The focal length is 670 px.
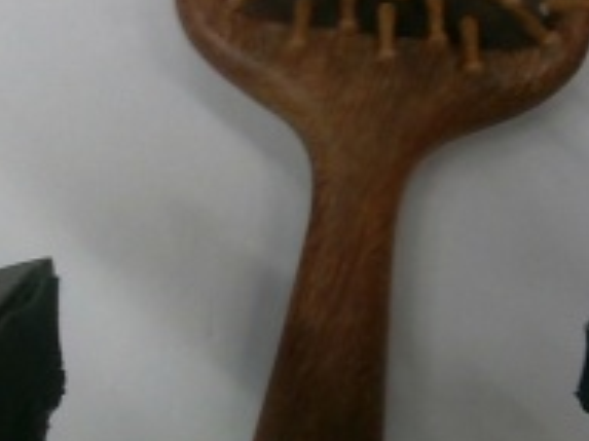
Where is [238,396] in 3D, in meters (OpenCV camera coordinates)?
(-0.012, 0.038, 0.141)

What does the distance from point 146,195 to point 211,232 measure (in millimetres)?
16

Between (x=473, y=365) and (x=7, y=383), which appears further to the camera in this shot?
(x=473, y=365)

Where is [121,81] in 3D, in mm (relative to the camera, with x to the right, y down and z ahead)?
(-37, -29, 142)

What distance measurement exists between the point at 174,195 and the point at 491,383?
78 millimetres

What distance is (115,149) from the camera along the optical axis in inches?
5.58

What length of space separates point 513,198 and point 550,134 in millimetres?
15

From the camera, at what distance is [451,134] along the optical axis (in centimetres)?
12.9

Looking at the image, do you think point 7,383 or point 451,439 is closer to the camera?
point 7,383

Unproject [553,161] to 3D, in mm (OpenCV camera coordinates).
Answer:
(54, -12, 144)

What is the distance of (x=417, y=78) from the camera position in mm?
126

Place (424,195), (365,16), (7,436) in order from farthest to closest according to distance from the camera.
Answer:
(424,195), (365,16), (7,436)

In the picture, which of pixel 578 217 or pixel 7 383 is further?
pixel 578 217

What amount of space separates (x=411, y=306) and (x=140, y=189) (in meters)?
0.063

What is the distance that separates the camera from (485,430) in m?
0.143

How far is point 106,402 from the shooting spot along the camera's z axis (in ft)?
0.461

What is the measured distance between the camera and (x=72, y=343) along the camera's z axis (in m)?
0.141

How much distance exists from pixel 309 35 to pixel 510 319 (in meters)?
0.072

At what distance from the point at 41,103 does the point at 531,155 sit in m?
0.104

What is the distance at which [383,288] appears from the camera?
128 millimetres

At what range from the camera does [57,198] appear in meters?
0.141

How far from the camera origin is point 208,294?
0.465 feet

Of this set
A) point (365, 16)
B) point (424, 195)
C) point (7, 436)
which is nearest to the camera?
point (7, 436)
